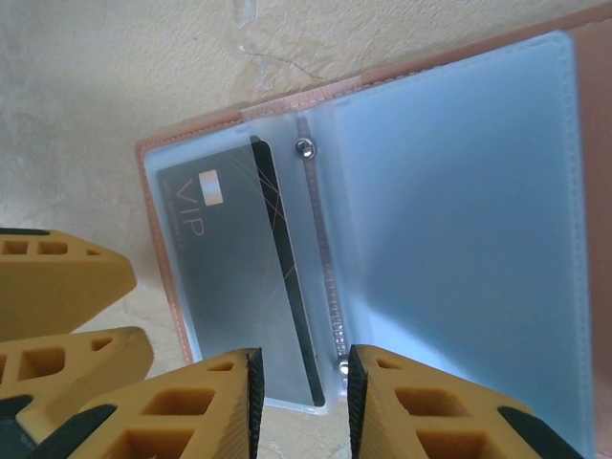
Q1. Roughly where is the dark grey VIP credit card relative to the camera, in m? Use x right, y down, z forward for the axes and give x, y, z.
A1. [-0.026, -0.005, 0.123]

